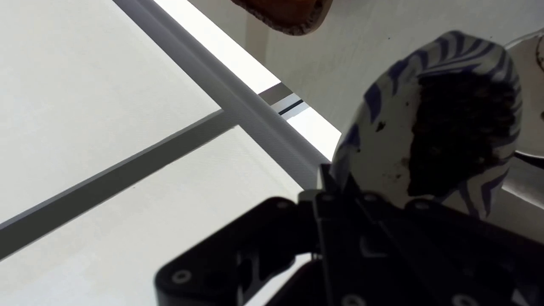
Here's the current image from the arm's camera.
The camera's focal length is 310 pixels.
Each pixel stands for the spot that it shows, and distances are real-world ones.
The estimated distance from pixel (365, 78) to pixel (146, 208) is 40.1cm.
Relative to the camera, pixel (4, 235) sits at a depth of 45.0cm.
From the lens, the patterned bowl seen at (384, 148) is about 17.7cm away.
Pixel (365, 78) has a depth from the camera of 43.9cm.
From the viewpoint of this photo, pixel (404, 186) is 19.3cm away.
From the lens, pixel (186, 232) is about 51.2cm away.
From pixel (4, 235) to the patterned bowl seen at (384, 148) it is 54.1cm.
